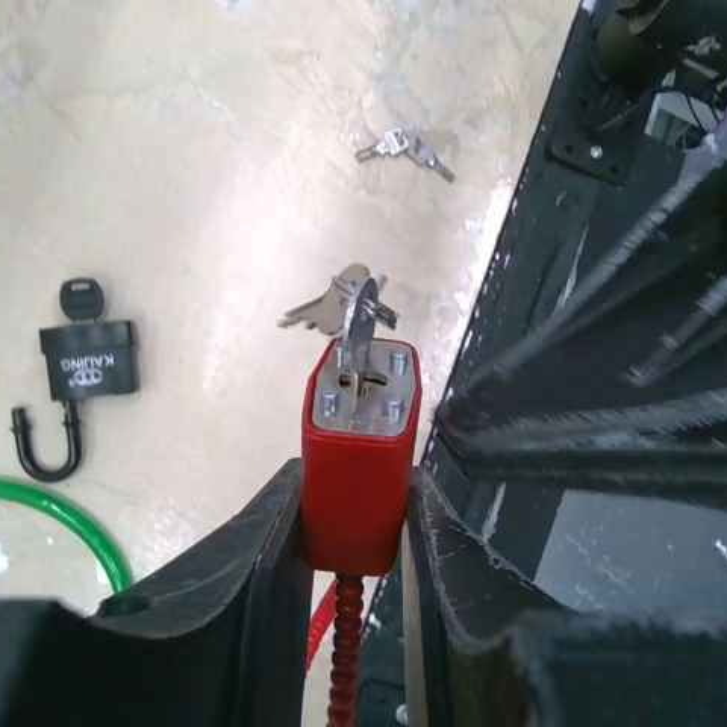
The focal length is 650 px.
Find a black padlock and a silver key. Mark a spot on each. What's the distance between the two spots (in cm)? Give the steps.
Black padlock: at (88, 349), depth: about 41.3 cm
Silver key: at (391, 144), depth: about 48.6 cm
Gap across the image: about 24.7 cm
Depth gap = 48.6 - 41.3 = 7.3 cm
Straight-line distance = sqrt(gap across the image^2 + depth gap^2) = sqrt(24.7^2 + 7.3^2) = 25.8 cm
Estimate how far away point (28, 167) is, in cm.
43.6
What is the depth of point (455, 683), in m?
0.031
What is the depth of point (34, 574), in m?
0.425
